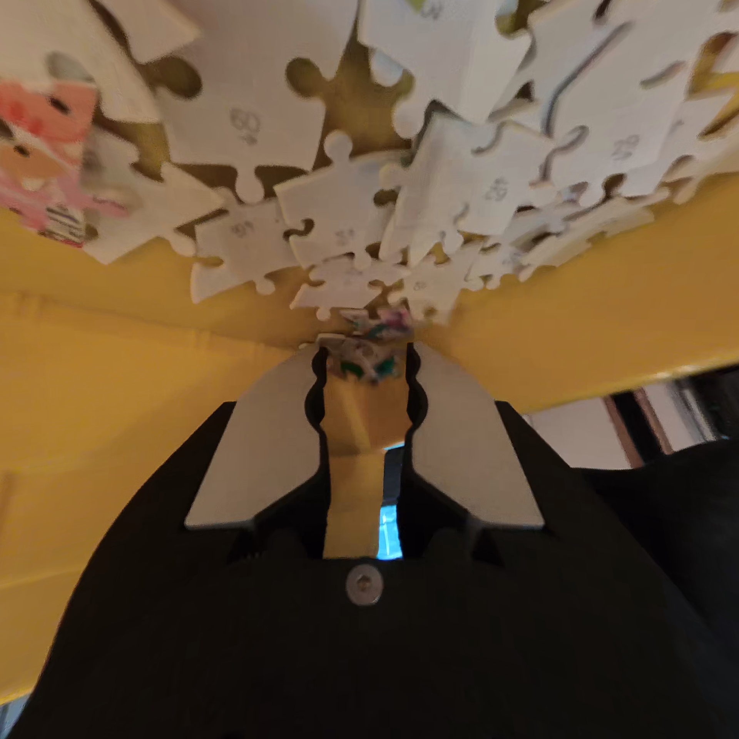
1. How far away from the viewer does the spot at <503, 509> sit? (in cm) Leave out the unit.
6.4
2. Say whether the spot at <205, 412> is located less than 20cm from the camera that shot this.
Yes.
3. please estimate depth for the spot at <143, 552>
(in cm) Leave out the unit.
5.7
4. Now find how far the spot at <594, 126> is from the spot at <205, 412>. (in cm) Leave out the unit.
13.4
